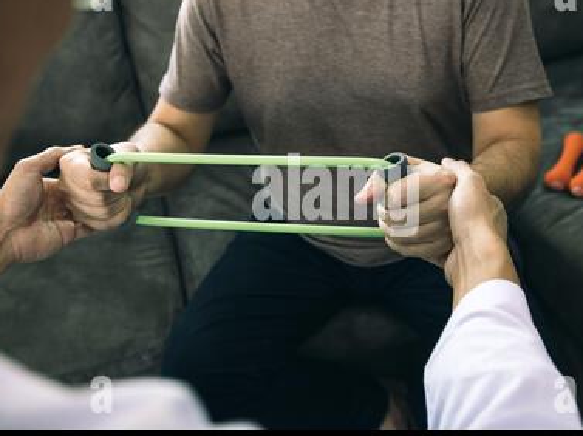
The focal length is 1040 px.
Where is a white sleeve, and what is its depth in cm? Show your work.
Location: (495, 368)
Edges: (460, 303), (531, 427)
Size in the image = sqrt((531 - 460)^2 + (427 - 303)^2) = 143 px
Physical size: about 18.8 cm
Depth = focal length * physical size / size in the image = 1040 * 18.8 / 143 = 136.7 cm
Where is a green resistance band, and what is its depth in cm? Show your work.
Location: (387, 169)
Edges: (93, 166), (399, 178)
Size in the image = sqrt((399 - 93)^2 + (178 - 166)^2) = 306 px
Physical size: about 46.5 cm
Depth = focal length * physical size / size in the image = 1040 * 46.5 / 306 = 158.0 cm
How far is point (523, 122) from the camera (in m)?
1.809
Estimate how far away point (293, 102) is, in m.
1.847
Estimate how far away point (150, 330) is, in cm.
196.8
